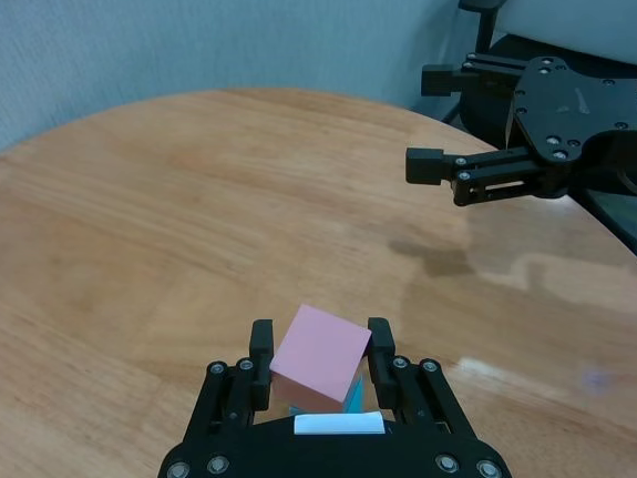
is the pink block at 318,355 over 6.2 centimetres wide
(yes/no)
=> no
